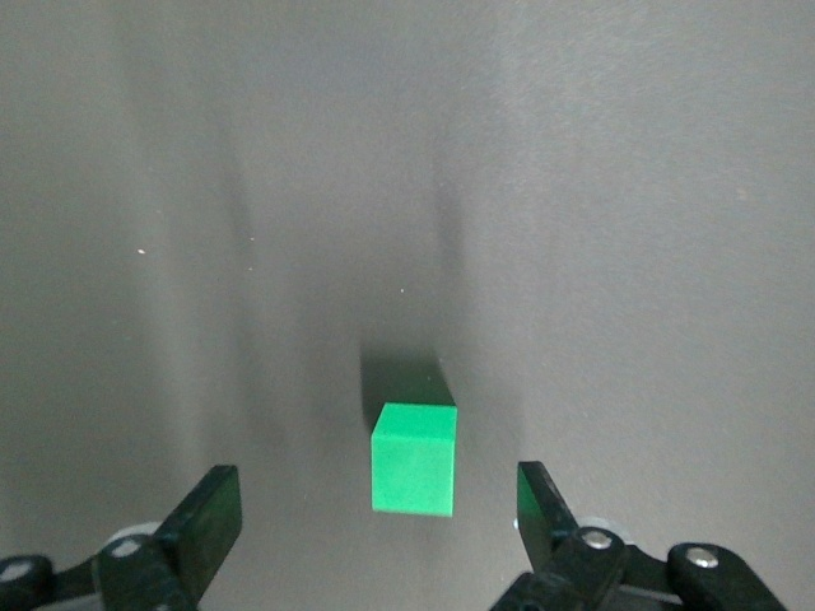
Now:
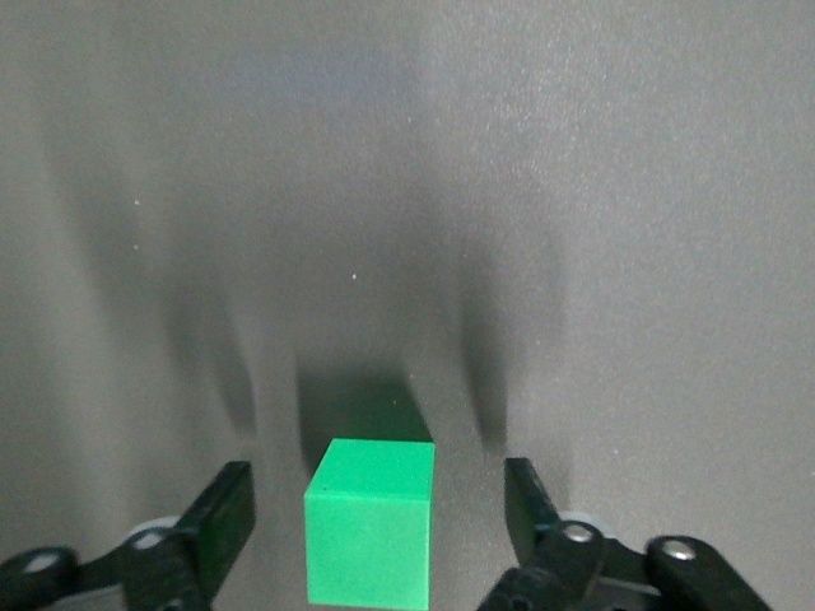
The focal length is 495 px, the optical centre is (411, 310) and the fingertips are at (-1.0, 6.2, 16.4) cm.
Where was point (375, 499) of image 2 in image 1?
[417, 440]
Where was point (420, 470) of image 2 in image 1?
[447, 423]
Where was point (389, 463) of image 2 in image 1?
[426, 419]
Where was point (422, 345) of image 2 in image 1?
[448, 338]
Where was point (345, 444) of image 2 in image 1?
[395, 406]
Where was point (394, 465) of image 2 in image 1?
[429, 419]
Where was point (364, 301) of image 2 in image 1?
[409, 307]
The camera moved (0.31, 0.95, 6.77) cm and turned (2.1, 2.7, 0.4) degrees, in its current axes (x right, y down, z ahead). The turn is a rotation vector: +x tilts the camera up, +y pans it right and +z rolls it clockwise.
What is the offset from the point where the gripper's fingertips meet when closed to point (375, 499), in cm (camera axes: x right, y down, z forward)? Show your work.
Match in image 1: (417, 440)
Lens distortion: small
With the camera's turn undone = (417, 440) rotated by (-2.1, -2.7, -0.4) degrees = (395, 460)
Disparity in y = 460 - 499 = -39 px
Pixels from centre = 460 - 310 = 150 px
Depth = (focal length * move down - pixels from centre * move ahead) / disparity = (495 * 0.95 - 150 * 6.77) / (-39) = (470.25 - 1015.5) / (-39) = -545.25 / (-39) = 14.0 cm
Right of the camera = (x - centre x) * depth / focal length = (375 - 411) * 14.0 / 495 = -1.0 cm
Down from the camera = (y - centre y) * depth / focal length = (499 - 310) * 14.0 / 495 = 5.3 cm
Offset = (right, down, depth) - fingertips = (-1.0, 5.3, 14.0) - (-1.0, 6.2, 16.4) = (0.0, -0.9, -2.4) cm
Between the fingers? maybe
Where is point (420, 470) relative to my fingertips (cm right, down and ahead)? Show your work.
Match in image 1: (447, 423)
Lens distortion: small
With the camera's turn undone = (447, 423) rotated by (-2.1, -2.7, -0.4) degrees = (425, 442)
Disparity in y = 442 - 470 = -28 px
Pixels from centre = 442 - 310 = 132 px
Depth = (focal length * move down - pixels from centre * move ahead) / disparity = (495 * 0.95 - 132 * 6.77) / (-28) = (470.25 - 893.64) / (-28) = -423.39 / (-28) = 15.1 cm
Right of the camera = (x - centre x) * depth / focal length = (420 - 411) * 15.1 / 495 = 0.3 cm
Down from the camera = (y - centre y) * depth / focal length = (470 - 310) * 15.1 / 495 = 4.9 cm
Offset = (right, down, depth) - fingertips = (0.3, 4.9, 15.1) - (-1.0, 6.2, 16.4) = (1.3, -1.3, -1.3) cm
Between the fingers? maybe
